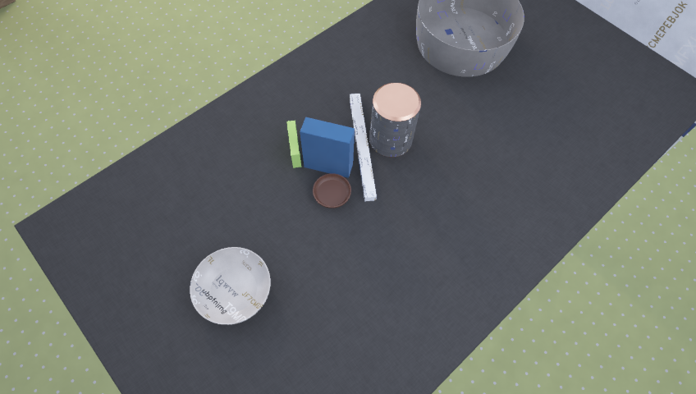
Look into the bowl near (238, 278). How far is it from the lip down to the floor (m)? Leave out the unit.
0.024
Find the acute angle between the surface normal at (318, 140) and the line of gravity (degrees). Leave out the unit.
89
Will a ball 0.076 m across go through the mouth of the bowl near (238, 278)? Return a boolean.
True
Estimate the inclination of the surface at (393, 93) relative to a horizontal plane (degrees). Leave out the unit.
0
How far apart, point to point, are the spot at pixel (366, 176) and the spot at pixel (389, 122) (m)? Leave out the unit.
0.102
